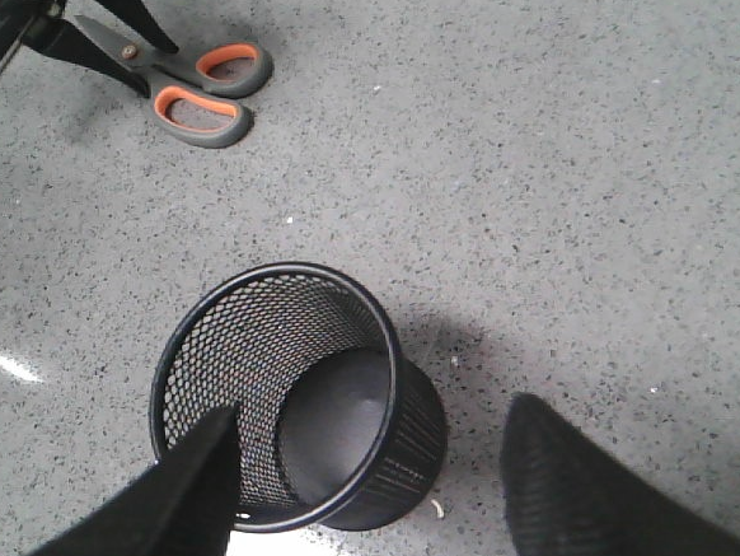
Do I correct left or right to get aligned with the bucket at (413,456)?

right

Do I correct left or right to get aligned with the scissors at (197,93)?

left

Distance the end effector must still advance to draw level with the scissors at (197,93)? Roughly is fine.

roughly 0.31 m

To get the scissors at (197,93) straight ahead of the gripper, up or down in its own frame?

up

